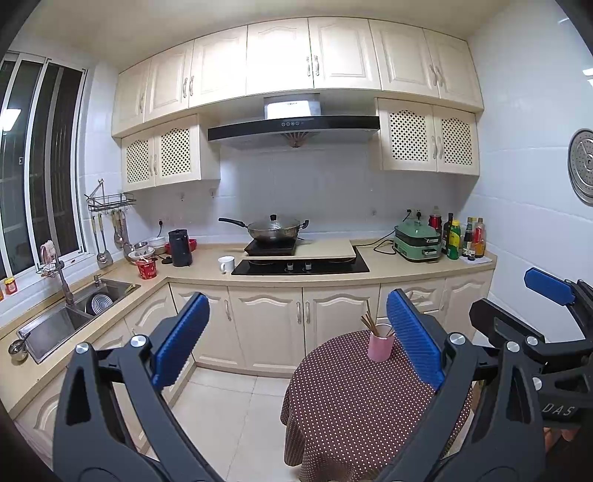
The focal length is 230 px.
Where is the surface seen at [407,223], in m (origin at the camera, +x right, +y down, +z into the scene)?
(0.716, -0.037, 1.372)

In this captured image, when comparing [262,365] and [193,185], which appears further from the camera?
[193,185]

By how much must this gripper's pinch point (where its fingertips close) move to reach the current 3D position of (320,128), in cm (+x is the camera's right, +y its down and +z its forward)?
(11.0, -51.7, 89.1)

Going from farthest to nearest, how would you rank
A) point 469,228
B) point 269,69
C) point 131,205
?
point 131,205 > point 469,228 > point 269,69

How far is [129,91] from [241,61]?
0.908 meters

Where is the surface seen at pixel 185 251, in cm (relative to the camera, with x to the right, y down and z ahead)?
(-71.2, 14.5, 132.8)

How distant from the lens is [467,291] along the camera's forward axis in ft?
3.493

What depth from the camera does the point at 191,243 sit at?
64.82 inches

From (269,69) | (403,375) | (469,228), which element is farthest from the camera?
(469,228)

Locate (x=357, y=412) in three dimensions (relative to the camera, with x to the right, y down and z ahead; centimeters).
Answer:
(15.6, 48.0, 43.9)

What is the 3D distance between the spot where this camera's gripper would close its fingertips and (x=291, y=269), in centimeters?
111.2

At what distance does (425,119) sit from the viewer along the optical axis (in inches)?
44.06

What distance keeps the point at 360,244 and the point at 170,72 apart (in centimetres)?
178.4

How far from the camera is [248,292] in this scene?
115.7cm

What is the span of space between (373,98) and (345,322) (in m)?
1.290

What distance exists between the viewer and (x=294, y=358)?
124.4cm

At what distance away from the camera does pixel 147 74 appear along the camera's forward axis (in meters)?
1.065

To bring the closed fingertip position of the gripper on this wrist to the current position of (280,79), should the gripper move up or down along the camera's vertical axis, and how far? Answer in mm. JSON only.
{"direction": "up", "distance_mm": 836}

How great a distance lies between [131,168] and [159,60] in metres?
0.823

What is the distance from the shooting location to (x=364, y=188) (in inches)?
61.17

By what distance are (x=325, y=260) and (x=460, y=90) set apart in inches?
54.56

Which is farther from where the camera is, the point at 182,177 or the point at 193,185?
the point at 193,185

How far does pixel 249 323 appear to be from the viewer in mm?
1202

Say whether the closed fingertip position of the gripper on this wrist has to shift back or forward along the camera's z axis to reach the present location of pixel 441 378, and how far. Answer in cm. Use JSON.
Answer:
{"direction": "back", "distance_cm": 7.5}

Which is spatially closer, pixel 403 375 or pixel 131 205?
pixel 403 375

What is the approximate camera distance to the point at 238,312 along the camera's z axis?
1190 millimetres

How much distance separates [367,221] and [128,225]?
6.058 ft
